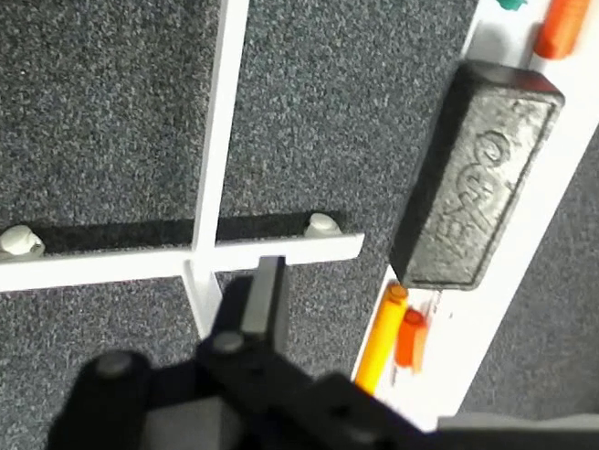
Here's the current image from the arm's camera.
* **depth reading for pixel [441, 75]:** 1.3 m
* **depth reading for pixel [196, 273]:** 1.2 m
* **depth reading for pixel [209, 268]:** 1.2 m
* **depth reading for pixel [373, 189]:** 1.4 m
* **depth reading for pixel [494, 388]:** 2.2 m
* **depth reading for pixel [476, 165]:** 0.3 m
